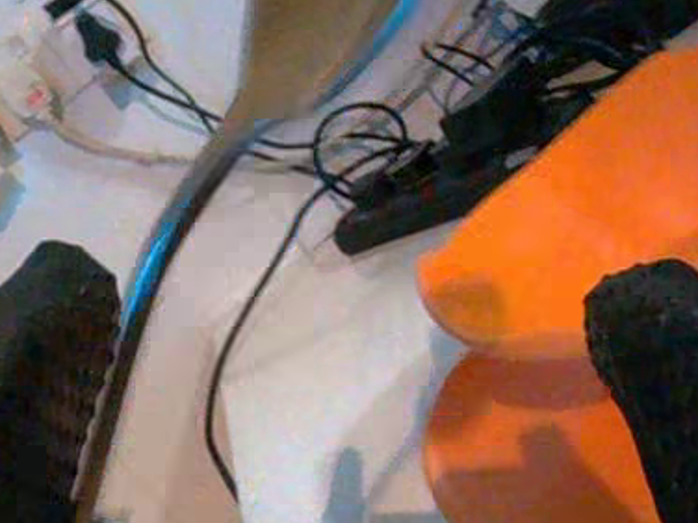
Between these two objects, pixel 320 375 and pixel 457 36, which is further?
pixel 457 36

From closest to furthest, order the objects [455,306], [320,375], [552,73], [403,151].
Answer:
[455,306] < [320,375] < [552,73] < [403,151]

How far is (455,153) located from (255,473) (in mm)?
251

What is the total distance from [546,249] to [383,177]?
0.30 meters

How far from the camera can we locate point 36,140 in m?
0.66

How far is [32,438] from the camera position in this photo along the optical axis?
0.240 ft

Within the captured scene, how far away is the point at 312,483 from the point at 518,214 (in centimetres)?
15.9

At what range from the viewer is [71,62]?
65.1cm

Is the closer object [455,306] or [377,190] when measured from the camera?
[455,306]

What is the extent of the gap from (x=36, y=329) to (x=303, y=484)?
304 mm

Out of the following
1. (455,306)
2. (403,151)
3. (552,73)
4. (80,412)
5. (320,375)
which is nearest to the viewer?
(80,412)

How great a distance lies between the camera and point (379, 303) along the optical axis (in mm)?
503

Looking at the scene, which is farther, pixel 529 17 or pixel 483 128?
pixel 529 17

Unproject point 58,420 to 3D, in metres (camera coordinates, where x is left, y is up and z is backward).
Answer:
(0.032, -0.017, -0.080)

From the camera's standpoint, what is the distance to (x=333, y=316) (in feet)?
1.79

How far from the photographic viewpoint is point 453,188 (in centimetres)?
52.3

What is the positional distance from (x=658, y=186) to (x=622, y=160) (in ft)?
0.06

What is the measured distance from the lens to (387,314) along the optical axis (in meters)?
0.47

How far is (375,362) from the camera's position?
423 mm

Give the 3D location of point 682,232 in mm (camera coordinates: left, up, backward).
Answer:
(-127, 11, -289)

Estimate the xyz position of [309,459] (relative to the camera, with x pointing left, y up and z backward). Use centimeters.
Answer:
(2.1, -10.0, -38.1)

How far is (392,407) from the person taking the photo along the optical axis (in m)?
0.37

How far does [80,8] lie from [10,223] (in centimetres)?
20.6
